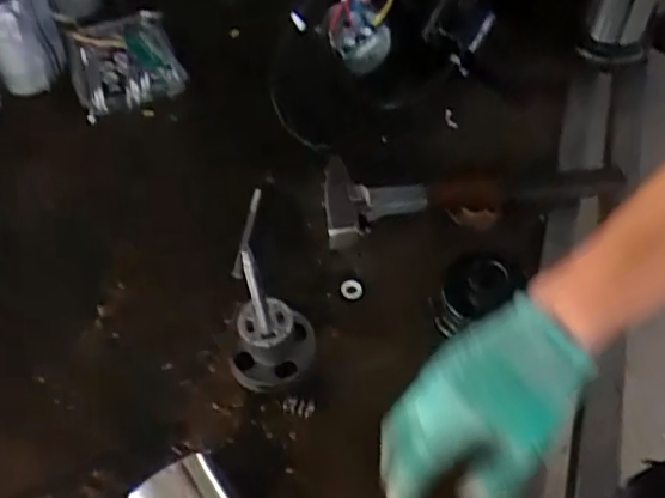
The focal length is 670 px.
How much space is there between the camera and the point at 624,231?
0.46 meters

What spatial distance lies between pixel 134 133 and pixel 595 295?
654 millimetres

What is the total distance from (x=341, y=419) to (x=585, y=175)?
40.0 centimetres

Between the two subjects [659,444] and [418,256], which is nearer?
[418,256]

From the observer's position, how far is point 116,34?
94.8cm

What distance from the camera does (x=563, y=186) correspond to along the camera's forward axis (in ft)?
2.51

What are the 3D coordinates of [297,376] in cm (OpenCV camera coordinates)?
(-3.4, 12.2, 63.9)

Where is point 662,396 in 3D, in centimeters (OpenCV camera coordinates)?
(59.4, 26.6, 120.2)

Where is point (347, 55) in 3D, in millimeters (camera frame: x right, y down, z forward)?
(20, -256, 885)

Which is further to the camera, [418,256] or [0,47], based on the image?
[0,47]

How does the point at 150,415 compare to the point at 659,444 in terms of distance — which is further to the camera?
the point at 659,444

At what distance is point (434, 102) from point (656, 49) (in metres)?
0.29

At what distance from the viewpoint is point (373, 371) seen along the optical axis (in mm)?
652

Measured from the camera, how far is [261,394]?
647 mm

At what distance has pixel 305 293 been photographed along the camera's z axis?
0.75 meters

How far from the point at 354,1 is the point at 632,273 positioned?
547 millimetres

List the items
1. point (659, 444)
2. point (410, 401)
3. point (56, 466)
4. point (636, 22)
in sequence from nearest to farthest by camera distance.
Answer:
point (410, 401) → point (56, 466) → point (636, 22) → point (659, 444)

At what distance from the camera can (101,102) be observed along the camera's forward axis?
2.939ft

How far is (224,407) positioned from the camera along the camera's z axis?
65.4 centimetres

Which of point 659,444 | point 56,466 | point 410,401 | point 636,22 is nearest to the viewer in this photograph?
point 410,401

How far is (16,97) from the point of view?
2.943ft

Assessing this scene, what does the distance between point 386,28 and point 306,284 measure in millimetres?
361

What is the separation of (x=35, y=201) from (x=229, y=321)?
38.0cm
